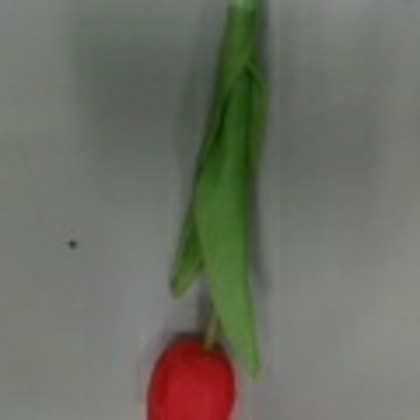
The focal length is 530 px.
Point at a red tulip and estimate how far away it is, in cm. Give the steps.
Pixel: (190, 379)
Opposite edges: (152, 378), (232, 378)
Span in the image = 232 − 152 = 80 px
Physical span ≈ 3.1 cm
Depth = focal length × physical span / span in the image = 530 × 3.1 / 80 = 20.5 cm
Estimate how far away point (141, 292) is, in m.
0.212
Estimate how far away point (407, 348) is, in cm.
21.2
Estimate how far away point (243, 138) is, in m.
0.162
